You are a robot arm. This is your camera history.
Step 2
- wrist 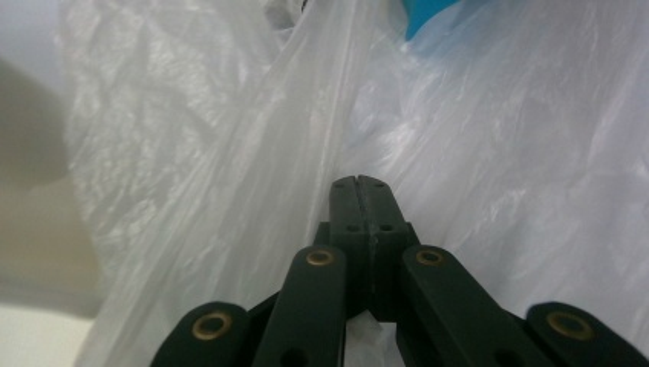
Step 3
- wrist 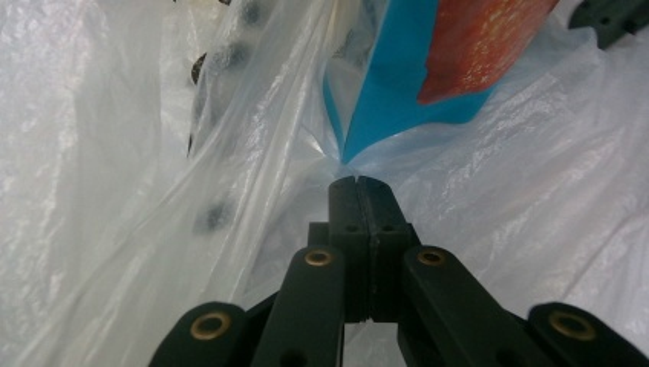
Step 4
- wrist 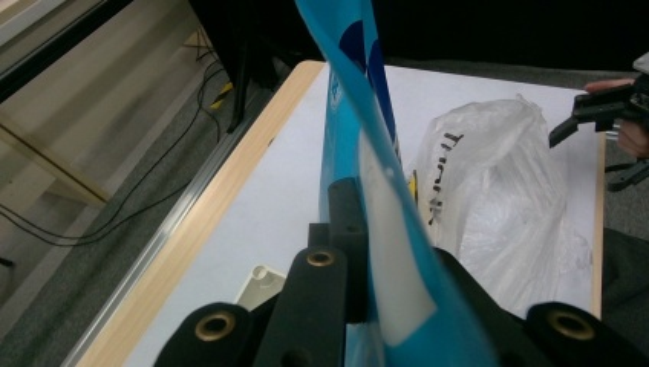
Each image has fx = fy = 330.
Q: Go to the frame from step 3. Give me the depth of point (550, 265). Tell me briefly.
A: 4.1 inches.
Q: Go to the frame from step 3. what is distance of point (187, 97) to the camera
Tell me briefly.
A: 4.9 inches.
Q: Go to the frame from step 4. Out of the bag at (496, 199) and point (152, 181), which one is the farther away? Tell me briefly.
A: Point (152, 181) is more distant.
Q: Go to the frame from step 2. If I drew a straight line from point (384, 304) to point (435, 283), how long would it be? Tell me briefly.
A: Around 0.8 inches.
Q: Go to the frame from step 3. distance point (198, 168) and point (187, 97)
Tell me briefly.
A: The distance is about 1.3 inches.
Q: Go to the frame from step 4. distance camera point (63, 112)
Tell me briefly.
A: It's about 50.4 inches away.
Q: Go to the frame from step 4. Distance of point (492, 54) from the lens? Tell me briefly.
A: The camera is 56.3 inches from point (492, 54).
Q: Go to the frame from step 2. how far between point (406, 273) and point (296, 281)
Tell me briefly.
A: It's about 0.9 inches.
